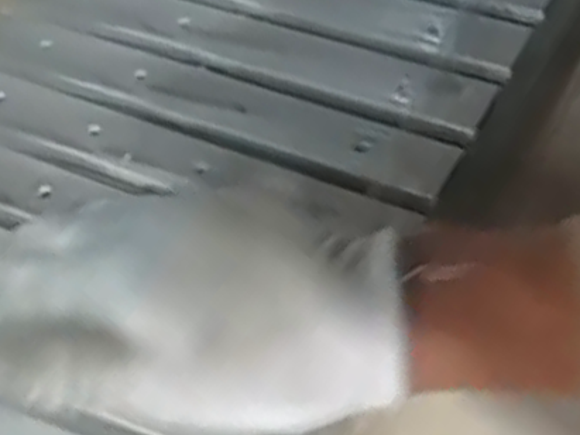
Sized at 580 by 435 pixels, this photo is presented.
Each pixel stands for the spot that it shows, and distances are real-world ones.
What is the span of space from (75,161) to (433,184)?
16.0 centimetres

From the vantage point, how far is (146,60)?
47.5 centimetres

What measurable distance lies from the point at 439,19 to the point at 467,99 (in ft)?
0.168

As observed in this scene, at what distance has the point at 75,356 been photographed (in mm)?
283

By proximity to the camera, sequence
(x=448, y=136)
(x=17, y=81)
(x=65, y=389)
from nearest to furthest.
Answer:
(x=65, y=389), (x=448, y=136), (x=17, y=81)

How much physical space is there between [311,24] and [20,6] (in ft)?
0.499

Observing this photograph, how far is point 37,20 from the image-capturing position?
50.1 centimetres

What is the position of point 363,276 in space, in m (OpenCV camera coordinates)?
(0.023, 0.018, 0.302)

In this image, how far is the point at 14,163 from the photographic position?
0.446m

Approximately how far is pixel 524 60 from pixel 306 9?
0.109 meters

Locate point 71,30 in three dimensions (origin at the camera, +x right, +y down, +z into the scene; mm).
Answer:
(-110, -93, 495)

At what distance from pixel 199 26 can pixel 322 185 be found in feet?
0.396

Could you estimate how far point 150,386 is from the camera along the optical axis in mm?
287

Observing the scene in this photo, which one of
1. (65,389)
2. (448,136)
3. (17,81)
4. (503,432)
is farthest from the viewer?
(17,81)

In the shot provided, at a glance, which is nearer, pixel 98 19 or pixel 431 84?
pixel 431 84

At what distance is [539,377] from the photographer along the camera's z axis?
0.296 m

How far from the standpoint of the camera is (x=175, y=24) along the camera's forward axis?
48.6 centimetres

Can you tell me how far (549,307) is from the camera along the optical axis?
28.8cm

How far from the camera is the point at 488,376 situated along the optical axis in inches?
11.74

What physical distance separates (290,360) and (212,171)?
0.155m

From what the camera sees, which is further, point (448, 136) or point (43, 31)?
point (43, 31)

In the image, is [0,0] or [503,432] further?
[0,0]

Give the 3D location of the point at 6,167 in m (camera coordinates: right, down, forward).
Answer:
(-0.129, -0.023, 0.445)
